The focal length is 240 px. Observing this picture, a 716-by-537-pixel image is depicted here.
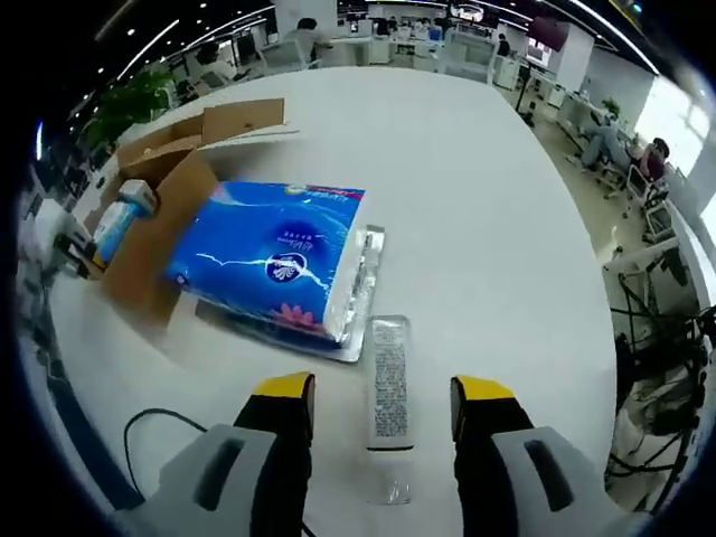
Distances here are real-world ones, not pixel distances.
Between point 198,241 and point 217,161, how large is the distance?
0.865 ft

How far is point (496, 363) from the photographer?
0.153 metres

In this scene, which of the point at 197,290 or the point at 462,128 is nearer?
the point at 197,290

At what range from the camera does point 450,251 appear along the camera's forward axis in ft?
0.660

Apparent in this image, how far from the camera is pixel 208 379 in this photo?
0.472ft

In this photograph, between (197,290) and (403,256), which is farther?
(403,256)

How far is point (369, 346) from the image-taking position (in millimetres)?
161

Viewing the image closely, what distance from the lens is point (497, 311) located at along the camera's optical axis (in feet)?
0.567

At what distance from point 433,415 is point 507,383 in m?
0.063

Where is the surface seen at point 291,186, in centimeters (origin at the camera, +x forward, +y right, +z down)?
(15.0, -5.7, -6.0)

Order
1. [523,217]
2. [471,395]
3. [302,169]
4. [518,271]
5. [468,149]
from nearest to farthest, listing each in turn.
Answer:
[471,395], [518,271], [523,217], [302,169], [468,149]

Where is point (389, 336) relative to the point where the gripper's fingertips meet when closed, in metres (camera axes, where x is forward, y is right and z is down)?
(0.009, -0.001, -0.018)

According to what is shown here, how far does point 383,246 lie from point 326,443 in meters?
0.163

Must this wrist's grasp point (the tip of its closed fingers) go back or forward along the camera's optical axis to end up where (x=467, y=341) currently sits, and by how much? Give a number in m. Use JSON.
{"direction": "forward", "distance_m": 0.034}

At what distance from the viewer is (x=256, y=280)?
115mm

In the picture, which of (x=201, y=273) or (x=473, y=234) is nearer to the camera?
(x=201, y=273)

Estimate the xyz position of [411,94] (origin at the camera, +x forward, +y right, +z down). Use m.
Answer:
(0.418, 0.086, -0.404)

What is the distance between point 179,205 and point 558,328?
361 mm

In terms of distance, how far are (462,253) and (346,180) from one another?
147mm

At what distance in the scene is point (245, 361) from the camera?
0.152 meters

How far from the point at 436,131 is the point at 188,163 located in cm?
34.2

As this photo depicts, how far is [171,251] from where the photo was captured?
15.3 cm

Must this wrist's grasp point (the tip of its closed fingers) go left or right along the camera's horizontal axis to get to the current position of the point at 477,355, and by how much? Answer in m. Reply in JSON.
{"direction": "right", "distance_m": 0.066}

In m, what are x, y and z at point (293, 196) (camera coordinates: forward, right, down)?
(0.142, -0.052, -0.050)

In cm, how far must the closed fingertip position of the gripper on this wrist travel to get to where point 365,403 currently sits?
4.0

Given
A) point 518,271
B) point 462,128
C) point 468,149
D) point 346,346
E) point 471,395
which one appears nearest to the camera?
point 471,395

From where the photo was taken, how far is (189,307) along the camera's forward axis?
0.562 ft
